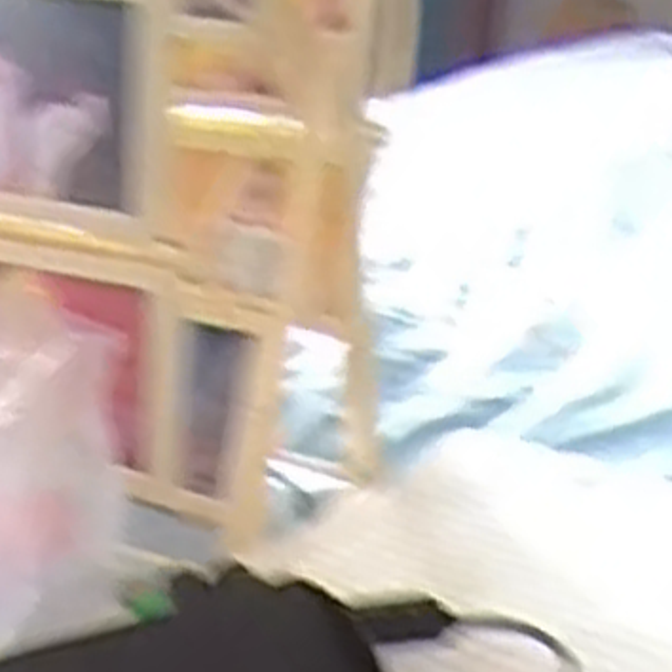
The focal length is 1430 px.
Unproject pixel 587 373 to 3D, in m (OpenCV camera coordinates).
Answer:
(0.126, 0.019, 0.735)

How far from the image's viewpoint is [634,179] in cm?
104.2

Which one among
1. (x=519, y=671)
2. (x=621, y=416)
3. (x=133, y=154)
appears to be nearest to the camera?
(x=519, y=671)

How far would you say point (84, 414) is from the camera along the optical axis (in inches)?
19.02

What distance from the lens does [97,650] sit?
367 millimetres

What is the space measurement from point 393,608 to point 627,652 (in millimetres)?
78

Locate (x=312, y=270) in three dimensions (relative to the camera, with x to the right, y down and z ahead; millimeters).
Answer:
(-10, -27, 603)

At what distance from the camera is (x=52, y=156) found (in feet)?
1.674

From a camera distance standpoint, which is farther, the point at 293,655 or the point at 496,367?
the point at 496,367

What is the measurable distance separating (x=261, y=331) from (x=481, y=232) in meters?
0.462

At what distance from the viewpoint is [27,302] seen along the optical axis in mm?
541

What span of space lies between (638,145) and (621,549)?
615 millimetres

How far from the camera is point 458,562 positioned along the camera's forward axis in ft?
1.758

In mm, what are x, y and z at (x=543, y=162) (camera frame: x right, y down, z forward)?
(160, -134, 1133)

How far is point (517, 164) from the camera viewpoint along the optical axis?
3.767 feet

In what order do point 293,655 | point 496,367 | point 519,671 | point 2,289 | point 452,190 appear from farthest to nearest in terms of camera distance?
point 452,190 → point 496,367 → point 2,289 → point 519,671 → point 293,655

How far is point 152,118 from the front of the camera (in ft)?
1.618

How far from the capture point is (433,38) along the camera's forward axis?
8.932ft

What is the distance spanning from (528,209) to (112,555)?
2.074ft

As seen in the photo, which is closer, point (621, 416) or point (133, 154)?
point (133, 154)

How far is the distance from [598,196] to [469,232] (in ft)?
0.322

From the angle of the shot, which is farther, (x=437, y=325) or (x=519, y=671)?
(x=437, y=325)

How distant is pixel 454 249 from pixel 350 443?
1.078ft
